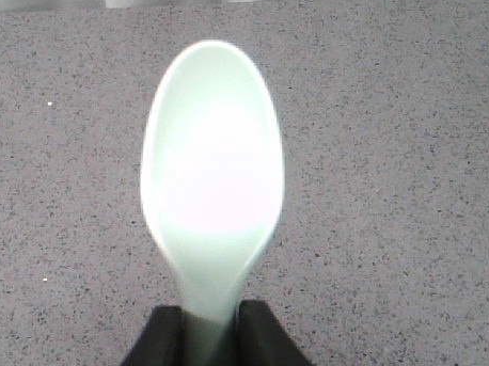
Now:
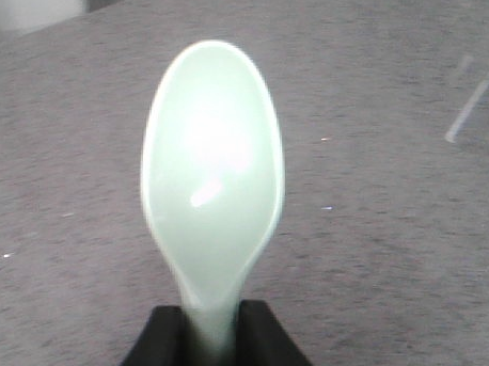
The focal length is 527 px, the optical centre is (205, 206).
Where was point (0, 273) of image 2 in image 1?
[455, 190]
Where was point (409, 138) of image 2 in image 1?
out of view
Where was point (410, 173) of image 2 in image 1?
out of view
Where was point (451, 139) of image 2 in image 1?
out of view
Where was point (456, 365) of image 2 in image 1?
out of view
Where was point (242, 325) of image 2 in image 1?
on the gripper
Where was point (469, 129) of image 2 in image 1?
out of view
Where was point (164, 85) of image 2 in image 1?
moved
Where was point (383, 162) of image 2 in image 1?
out of view
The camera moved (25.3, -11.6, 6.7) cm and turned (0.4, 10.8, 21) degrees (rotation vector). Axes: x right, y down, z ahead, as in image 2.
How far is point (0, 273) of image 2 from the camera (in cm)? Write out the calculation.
Match in image 1: (455, 190)
Lens distortion: small
Corrected for the turn = (455, 190) rotated by (-0.4, -10.8, -21) degrees = (324, 129)
Parallax in x = 324 - 0 = 324 px
Pixels from centre = 324 - 205 = 119 px
Depth = (focal length · move right - pixels from centre · move ahead) / parallax = (527 · 25.3 - 119 · 6.7) / 324 = (13333.1 - 797.3) / 324 = 12535.8 / 324 = 38.7 cm
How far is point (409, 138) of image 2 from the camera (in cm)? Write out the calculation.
Match in image 1: out of view, so can't triangulate
Depth by eye ≈ 43.8 cm
